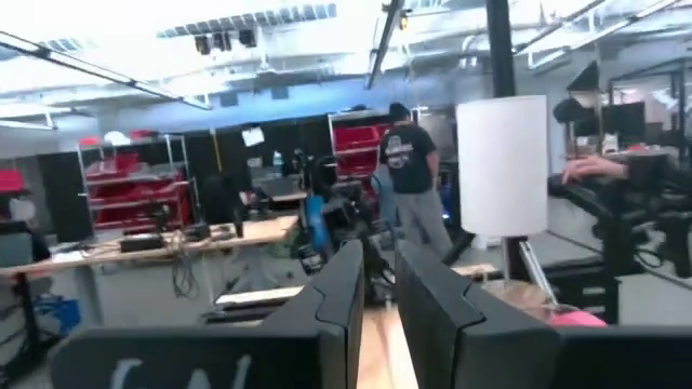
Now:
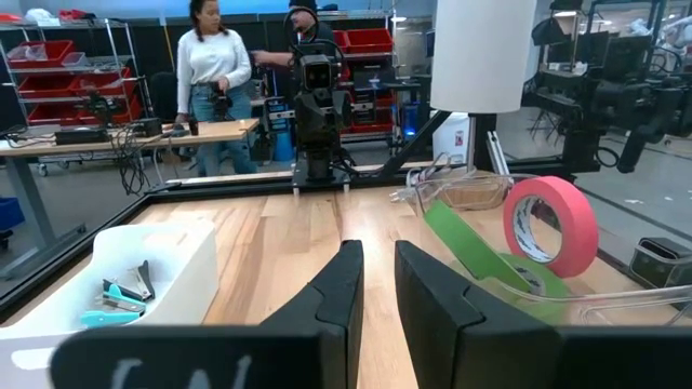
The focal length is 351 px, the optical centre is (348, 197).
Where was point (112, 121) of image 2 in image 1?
[166, 224]
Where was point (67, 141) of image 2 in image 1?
[130, 249]
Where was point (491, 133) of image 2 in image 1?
[524, 244]
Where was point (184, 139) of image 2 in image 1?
[230, 242]
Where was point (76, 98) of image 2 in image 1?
[136, 203]
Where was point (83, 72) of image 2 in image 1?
[144, 180]
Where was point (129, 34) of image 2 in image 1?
[184, 144]
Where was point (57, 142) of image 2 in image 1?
[122, 250]
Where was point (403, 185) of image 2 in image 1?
hidden
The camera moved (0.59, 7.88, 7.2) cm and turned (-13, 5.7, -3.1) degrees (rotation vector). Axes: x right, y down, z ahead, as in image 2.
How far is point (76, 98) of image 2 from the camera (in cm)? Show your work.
Same point in image 1: (136, 203)
Lens distortion: small
With the camera's turn undone = (136, 203) rotated by (13, -5.7, 3.1) degrees = (81, 106)
Disparity in y = 106 - 98 = 8 px, too small to triangulate
Depth by eye: about 432.7 cm
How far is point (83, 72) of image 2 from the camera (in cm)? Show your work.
Same point in image 1: (144, 180)
Lens distortion: small
With the camera's turn undone = (144, 180) rotated by (13, -5.7, 3.1) degrees = (87, 80)
Disparity in y = 80 - 72 = 8 px, too small to triangulate
Depth by eye: about 436.3 cm
